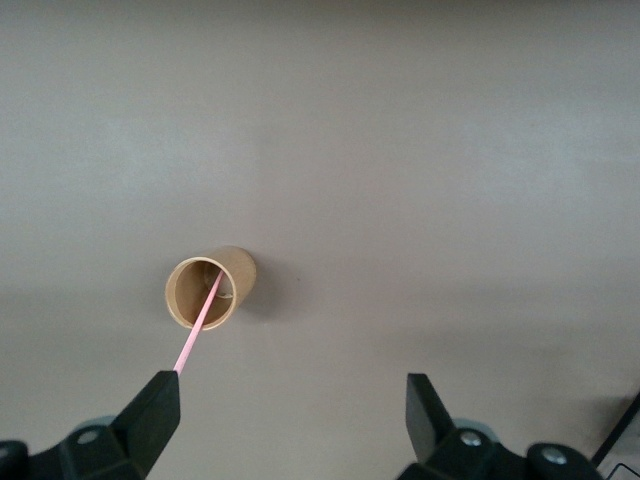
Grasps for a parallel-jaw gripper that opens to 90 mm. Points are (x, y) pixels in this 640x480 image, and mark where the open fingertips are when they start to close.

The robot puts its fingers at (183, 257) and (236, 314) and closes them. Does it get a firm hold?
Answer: Yes

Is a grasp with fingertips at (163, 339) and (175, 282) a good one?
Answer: No

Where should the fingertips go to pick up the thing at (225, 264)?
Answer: [[180, 259], [232, 318]]

